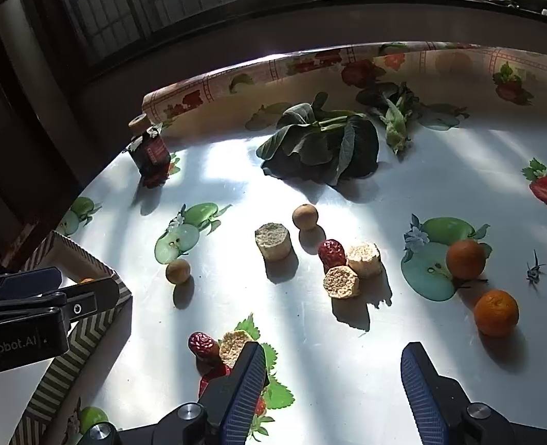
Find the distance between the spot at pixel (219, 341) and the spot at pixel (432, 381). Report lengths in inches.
Somewhere around 7.7 in.
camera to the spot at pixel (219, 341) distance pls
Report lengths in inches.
Depth: 9.4 in.
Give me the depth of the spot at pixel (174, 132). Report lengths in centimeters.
Approximately 58.0 cm.
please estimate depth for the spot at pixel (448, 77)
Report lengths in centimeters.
Roughly 43.4 cm.
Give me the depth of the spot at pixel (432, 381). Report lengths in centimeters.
It's roughly 7.2 cm from the lens.
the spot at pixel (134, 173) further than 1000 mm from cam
No.
